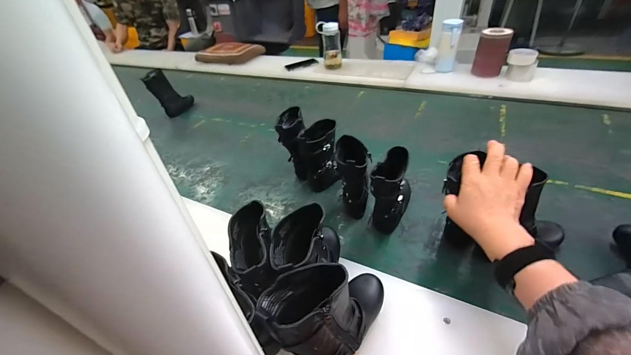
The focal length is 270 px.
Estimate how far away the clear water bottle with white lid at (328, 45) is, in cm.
126.4
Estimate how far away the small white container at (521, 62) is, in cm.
101.4
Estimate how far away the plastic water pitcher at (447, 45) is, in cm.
109.7
